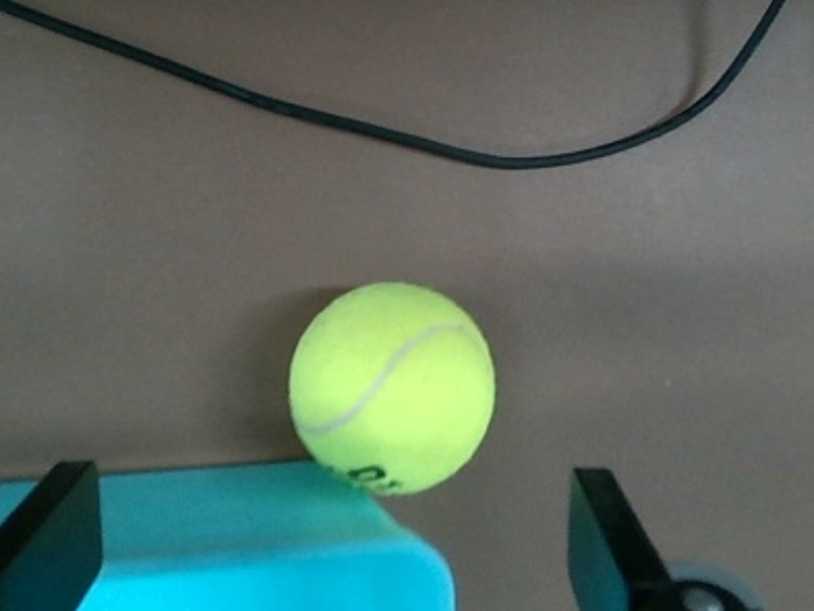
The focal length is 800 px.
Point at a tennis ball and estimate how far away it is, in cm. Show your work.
Location: (392, 377)
Opposite edges: (392, 284), (392, 493)
Size in the image = 493 - 284 = 209 px
Real size ≈ 6.5 cm
Depth = focal length * real size / size in the image = 800 * 6.5 / 209 = 24.9 cm
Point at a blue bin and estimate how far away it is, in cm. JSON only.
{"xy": [175, 609], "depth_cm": 27.1}
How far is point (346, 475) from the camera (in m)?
0.250
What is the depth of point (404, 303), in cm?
25.6
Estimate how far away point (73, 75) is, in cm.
27.5
